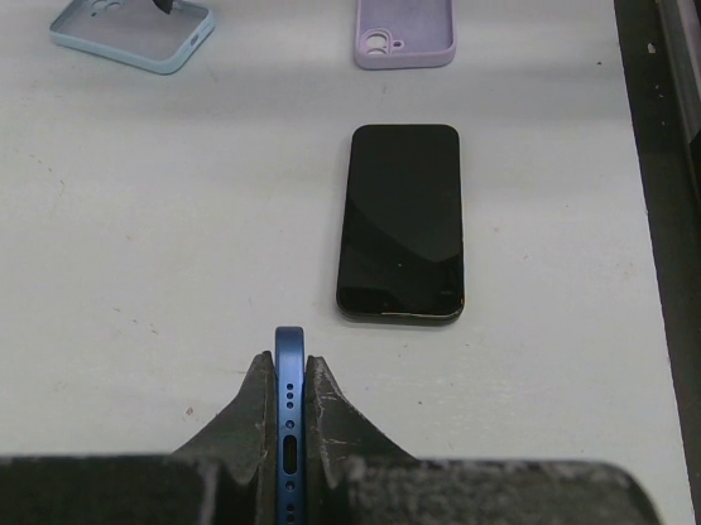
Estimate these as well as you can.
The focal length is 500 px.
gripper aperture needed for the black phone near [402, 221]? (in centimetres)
7.1
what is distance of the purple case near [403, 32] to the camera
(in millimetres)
380
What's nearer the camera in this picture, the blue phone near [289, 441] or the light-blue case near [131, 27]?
blue phone
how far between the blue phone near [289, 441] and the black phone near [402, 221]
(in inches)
8.4
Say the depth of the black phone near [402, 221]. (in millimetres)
301
